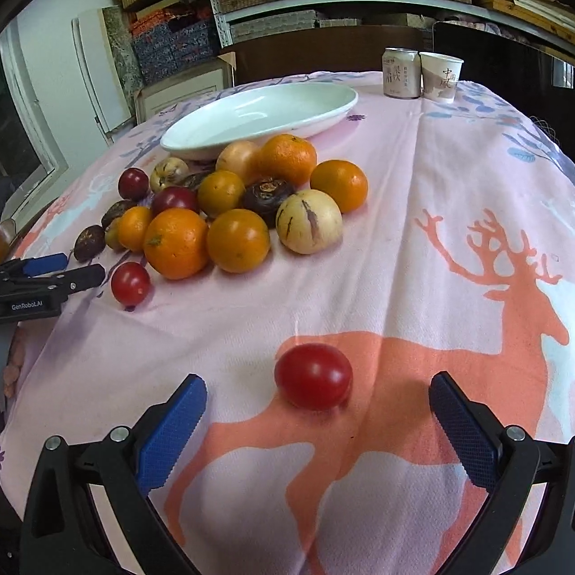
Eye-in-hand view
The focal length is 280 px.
comparing the orange at 174,246 and the small red tomato at 313,375, the one that's actually smaller is the small red tomato.
With respect to the paper cup at 435,73, the small red tomato at 313,375 is positioned to the left in the frame.
Vertical direction in the photo, the white plate at 303,110 to the small red tomato at 313,375: down.
the depth move for the small red tomato at 313,375 to reach the white plate at 303,110, relative to the camera, is farther
Measured against the paper cup at 435,73, the orange at 174,246 falls to the left in the image.
The orange at 174,246 is placed, relative to the white plate at 303,110, to the left in this shot.
The answer for where the paper cup at 435,73 is vertically in the image relative to the orange at 174,246 is up.
the depth move for the white plate at 303,110 to reach the orange at 174,246, relative to the camera, is closer
